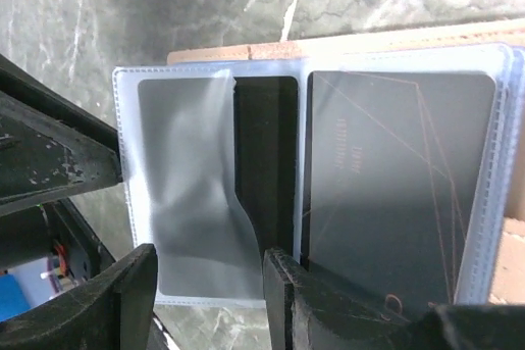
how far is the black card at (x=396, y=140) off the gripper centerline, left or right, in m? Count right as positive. +0.05
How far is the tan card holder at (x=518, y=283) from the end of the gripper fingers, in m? 0.09
